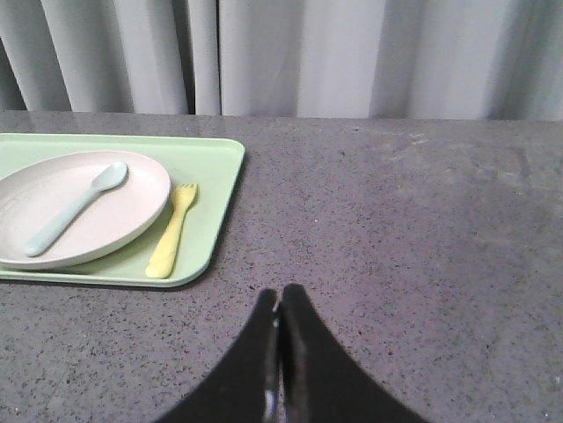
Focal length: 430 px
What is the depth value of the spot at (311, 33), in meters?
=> approx. 0.611 m
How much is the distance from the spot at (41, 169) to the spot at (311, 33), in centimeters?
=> approx. 39.2 cm
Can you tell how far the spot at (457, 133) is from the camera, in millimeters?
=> approx. 609 mm
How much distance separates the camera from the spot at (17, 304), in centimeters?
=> approx. 37.1 cm
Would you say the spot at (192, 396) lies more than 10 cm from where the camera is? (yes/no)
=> no
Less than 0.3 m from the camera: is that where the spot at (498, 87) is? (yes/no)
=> no
